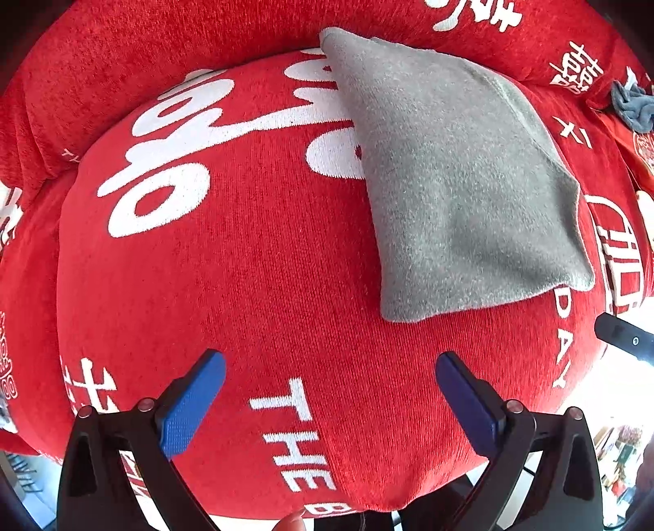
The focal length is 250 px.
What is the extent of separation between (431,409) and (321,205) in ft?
0.58

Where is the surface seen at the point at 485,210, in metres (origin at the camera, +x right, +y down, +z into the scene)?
(0.126, -0.054, 0.169)

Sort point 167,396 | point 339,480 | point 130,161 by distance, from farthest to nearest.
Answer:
point 130,161, point 339,480, point 167,396

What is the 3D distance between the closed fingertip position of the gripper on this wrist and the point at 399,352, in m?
0.06

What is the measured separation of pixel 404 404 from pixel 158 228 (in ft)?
0.82

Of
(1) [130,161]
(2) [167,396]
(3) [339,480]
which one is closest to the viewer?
(2) [167,396]

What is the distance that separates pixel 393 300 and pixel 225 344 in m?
0.12

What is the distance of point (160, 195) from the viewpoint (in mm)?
196

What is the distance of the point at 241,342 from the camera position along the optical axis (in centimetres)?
16.8

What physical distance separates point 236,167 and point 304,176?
64mm

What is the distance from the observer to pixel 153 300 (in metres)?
0.17

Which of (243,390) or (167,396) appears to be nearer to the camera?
(167,396)

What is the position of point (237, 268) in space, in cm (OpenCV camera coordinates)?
(-6.8, -0.6, 18.0)

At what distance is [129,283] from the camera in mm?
176

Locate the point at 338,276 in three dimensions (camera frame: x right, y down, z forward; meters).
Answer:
(0.007, 0.000, 0.178)

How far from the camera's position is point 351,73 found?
0.19 metres

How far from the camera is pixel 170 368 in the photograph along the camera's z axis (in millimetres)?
163

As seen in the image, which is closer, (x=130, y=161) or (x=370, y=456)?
(x=370, y=456)

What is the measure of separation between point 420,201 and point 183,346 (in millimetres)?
210

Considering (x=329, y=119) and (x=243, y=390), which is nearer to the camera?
(x=243, y=390)

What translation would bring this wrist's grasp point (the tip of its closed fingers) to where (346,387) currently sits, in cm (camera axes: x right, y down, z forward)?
(1.3, 4.1, 3.0)

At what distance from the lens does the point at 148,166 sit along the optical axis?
206mm

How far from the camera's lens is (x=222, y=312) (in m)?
0.17

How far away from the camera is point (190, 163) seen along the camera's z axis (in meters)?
0.20

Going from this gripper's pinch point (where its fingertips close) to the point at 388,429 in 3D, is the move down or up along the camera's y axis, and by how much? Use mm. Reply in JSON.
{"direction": "down", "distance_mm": 75}

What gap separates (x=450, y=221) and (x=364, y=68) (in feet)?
0.61

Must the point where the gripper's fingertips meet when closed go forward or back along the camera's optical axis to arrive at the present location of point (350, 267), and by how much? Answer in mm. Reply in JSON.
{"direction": "forward", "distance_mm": 49}
